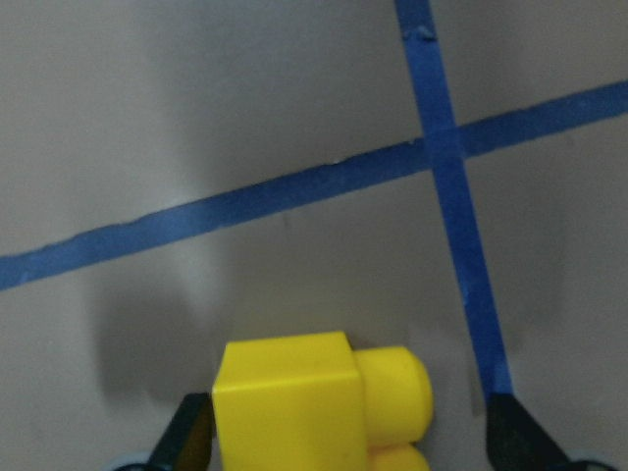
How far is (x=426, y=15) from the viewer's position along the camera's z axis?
13.4 cm

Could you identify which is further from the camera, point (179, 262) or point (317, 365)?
point (179, 262)

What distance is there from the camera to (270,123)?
0.14 meters

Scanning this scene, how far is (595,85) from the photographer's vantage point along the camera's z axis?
140 millimetres

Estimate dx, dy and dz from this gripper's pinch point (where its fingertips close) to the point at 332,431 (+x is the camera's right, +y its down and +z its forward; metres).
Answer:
(-0.008, -0.007, -0.042)

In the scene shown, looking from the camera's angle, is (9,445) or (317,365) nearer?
(317,365)

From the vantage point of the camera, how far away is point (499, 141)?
0.14 m

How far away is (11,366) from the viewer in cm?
14.3

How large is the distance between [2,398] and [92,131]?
0.09 metres

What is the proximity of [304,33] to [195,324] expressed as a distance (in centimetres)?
9.5

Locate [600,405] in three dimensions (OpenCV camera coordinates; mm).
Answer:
(98, 58, 157)

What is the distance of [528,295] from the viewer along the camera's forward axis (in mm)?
149

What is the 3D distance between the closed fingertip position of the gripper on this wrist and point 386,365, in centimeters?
4.1

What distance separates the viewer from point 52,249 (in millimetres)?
139

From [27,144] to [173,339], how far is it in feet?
0.24

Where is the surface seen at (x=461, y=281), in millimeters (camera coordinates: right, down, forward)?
(47, 14, 147)

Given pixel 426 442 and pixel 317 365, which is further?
pixel 426 442

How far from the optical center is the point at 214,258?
14.2 centimetres

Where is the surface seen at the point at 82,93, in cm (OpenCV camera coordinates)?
(-6.8, -4.2, 13.2)

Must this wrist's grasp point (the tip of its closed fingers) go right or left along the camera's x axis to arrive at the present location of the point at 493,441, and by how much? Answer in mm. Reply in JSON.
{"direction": "right", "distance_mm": 42}

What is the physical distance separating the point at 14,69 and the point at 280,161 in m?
0.08

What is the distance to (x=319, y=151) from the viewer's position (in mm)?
139

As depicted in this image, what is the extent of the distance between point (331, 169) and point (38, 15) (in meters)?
0.09
